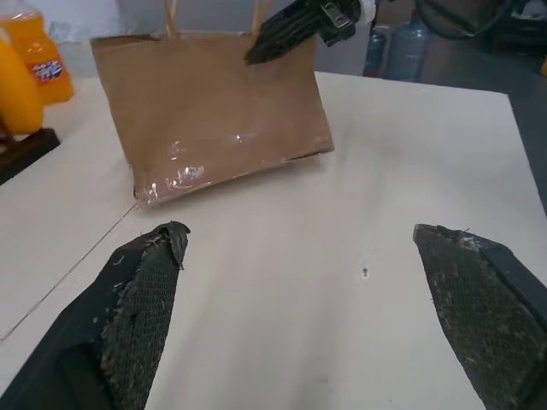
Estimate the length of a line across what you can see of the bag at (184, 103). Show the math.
Actual size ≈ 20.0 cm
Endpoints: (115, 124), (313, 65)
Size in the image = √((313 − 115)² + (124 − 65)²) = 207 px
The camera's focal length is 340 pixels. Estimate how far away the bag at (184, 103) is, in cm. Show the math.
Depth = focal length × actual size / size in the image = 340 × 20.0 / 207 = 32.9 cm
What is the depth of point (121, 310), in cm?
6.3
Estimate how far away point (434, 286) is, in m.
0.091
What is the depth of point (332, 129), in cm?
43.7
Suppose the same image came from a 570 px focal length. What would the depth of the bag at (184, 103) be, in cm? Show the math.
Depth = focal length × actual size / size in the image = 570 × 20.0 / 207 = 55.1 cm
